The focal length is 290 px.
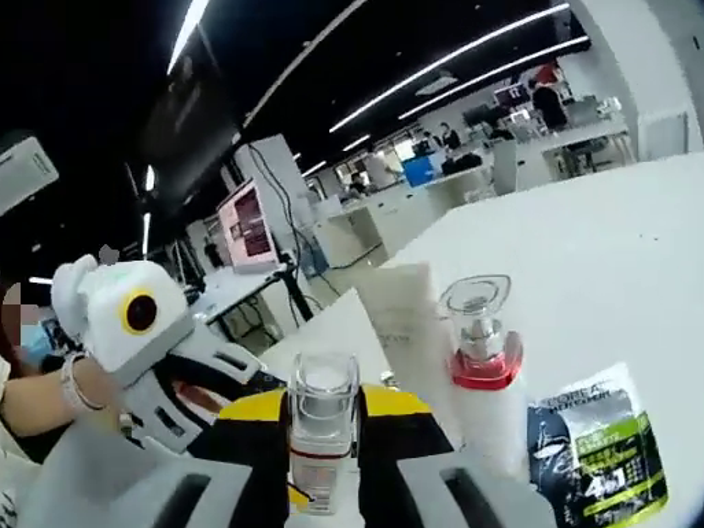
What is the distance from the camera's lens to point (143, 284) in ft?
0.434

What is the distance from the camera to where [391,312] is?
0.167 meters

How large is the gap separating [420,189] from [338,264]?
159.9 cm

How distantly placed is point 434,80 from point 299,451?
5.646 meters

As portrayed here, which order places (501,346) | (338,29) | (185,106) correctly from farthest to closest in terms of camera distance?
(338,29) → (185,106) → (501,346)

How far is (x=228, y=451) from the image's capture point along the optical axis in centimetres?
5.9

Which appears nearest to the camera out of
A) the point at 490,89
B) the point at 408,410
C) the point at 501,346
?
the point at 408,410

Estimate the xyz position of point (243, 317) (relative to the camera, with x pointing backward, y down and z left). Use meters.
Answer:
(-2.489, 0.493, 0.983)

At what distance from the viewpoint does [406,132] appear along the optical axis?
16.461ft

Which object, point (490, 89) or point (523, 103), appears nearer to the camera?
point (523, 103)

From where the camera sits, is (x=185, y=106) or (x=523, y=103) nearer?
(x=185, y=106)

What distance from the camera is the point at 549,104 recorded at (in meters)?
2.635

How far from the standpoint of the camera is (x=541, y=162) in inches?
69.50

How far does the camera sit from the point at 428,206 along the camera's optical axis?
260.2 centimetres

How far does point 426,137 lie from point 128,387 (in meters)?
5.613

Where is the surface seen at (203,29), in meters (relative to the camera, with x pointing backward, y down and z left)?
(-0.444, -0.554, 0.330)

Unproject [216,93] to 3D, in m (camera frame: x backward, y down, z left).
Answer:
(-0.497, -0.370, 0.284)

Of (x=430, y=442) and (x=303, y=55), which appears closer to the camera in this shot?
(x=430, y=442)

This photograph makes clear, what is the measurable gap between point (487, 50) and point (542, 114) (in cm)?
174.9

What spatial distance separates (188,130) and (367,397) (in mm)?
783

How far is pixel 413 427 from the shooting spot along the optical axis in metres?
0.076

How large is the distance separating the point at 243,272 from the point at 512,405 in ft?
2.829

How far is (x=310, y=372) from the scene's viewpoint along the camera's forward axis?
114 mm
